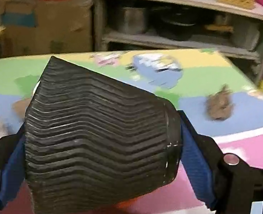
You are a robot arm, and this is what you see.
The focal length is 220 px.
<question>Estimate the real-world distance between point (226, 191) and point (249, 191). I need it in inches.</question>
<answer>0.3</answer>
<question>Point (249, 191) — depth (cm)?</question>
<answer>6.5</answer>
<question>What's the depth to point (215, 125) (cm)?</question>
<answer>34.3</answer>
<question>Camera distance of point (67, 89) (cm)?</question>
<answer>9.6</answer>
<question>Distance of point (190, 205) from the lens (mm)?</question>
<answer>240</answer>
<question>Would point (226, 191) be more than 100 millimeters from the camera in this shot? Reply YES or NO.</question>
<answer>NO.</answer>
